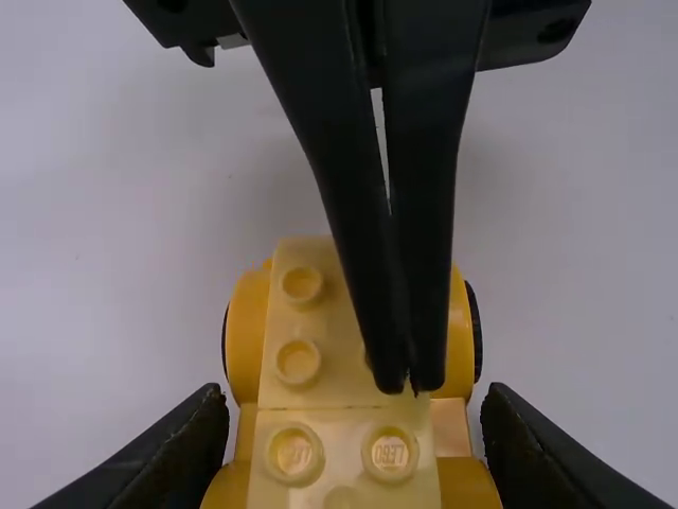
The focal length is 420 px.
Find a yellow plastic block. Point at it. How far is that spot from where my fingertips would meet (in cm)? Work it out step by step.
Where the fingertips would meet: at (350, 408), depth ~ 9.5 cm
Yellow plastic block: at (340, 458), depth ~ 7.1 cm
Forward = object depth - fingertip depth = 7.1 - 9.5 = -2.4 cm
Right of the fingertips ~ -0.2 cm
Down from the fingertips ~ 0.0 cm
Total distance = sqrt(forward**2 + right**2 + down**2) = sqrt((-2.4)**2 + (-0.2)**2 + 0.0**2) = 2.4 cm
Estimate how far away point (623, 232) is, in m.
0.132
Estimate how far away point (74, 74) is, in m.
0.222
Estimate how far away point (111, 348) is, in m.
0.130
